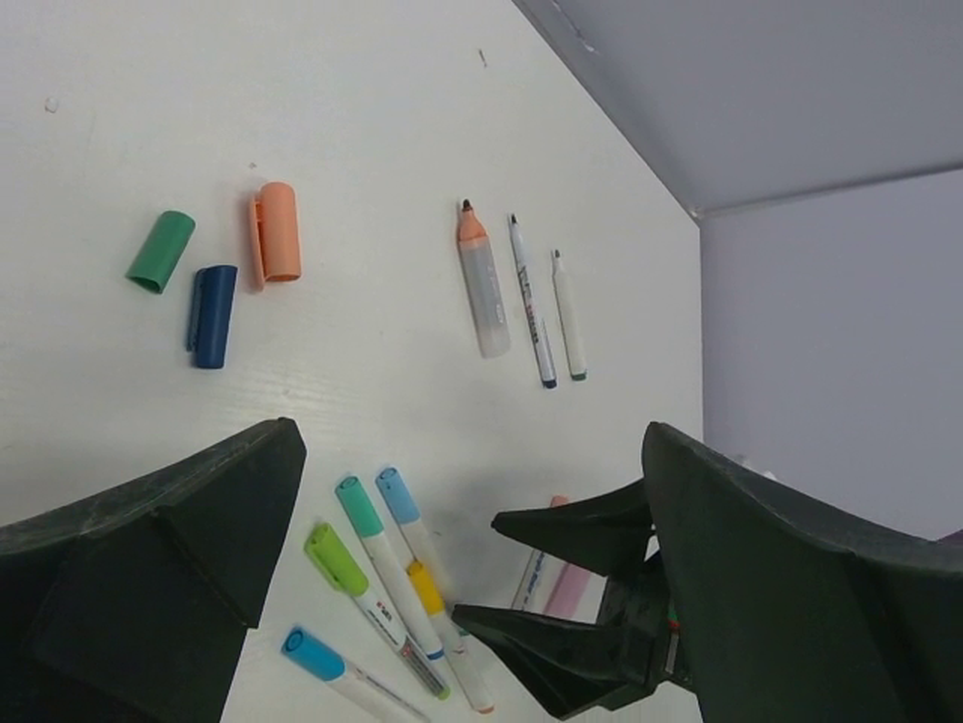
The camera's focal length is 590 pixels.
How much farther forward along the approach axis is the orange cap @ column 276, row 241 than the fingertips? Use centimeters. Roughly 11.1 cm.
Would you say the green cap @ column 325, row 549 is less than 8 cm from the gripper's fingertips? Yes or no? no
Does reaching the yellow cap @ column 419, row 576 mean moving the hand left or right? It's left for the yellow cap @ column 419, row 576.
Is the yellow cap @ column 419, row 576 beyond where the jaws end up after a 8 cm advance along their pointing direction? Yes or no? no
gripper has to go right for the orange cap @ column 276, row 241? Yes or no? no
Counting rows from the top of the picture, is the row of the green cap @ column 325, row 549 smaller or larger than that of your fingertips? The row number is larger for the green cap @ column 325, row 549.
